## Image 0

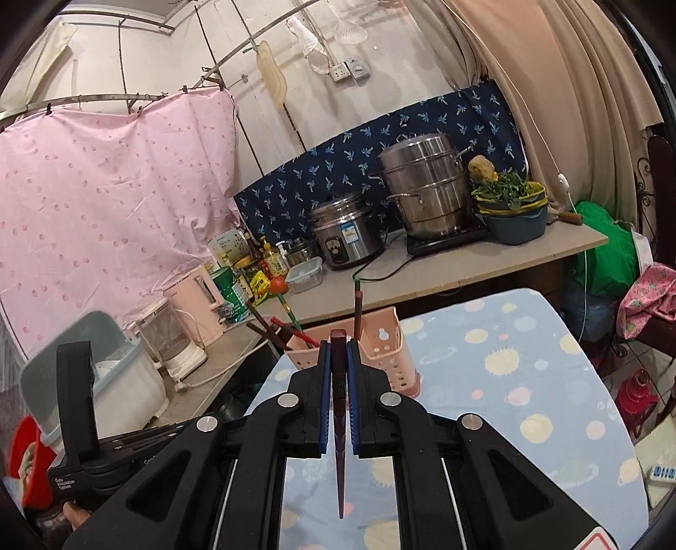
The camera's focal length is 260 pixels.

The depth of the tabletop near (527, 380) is 29.9 centimeters.
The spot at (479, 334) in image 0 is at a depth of 44.5 centimeters.
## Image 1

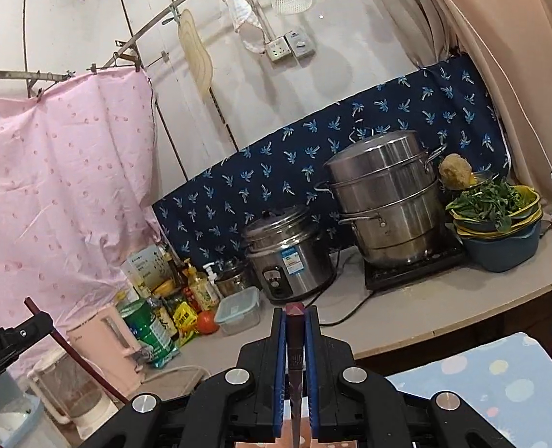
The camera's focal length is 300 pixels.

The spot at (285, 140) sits 106.4 centimeters from the camera.
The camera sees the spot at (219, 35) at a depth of 113.1 centimeters.
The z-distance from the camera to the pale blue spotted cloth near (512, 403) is 26.7 centimeters.
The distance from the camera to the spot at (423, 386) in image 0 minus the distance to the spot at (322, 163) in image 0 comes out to -71.8 centimeters.
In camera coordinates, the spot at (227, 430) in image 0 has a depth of 6.7 centimeters.
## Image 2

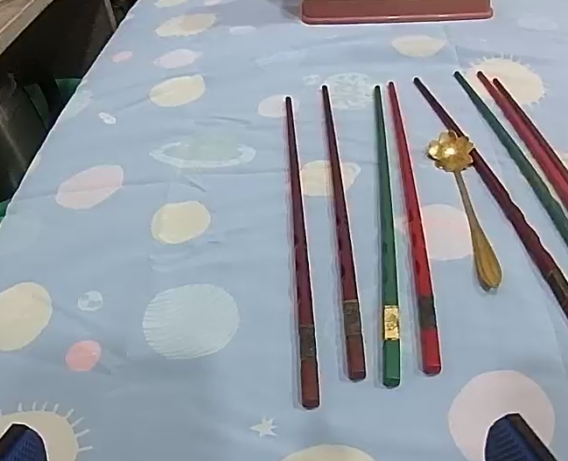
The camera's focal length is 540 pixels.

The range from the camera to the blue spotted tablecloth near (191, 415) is 22.3 centimeters.
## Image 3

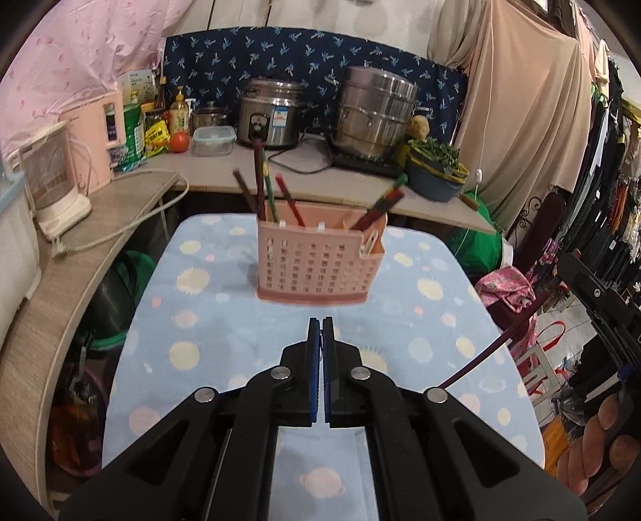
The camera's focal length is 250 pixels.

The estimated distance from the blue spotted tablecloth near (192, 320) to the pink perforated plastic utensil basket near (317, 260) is 21.0 centimeters.
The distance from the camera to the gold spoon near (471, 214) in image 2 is 28.9 centimeters.
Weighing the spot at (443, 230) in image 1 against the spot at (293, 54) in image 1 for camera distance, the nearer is the spot at (443, 230) in image 1.
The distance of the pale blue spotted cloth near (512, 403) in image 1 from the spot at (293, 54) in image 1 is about 124.8 centimeters.
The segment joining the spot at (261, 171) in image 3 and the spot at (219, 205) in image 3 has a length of 47.8 centimeters.
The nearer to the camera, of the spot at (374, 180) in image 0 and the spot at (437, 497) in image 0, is the spot at (437, 497) in image 0.
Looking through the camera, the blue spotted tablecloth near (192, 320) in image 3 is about 32.7 centimeters away.
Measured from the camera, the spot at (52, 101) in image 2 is 74.8 centimeters away.
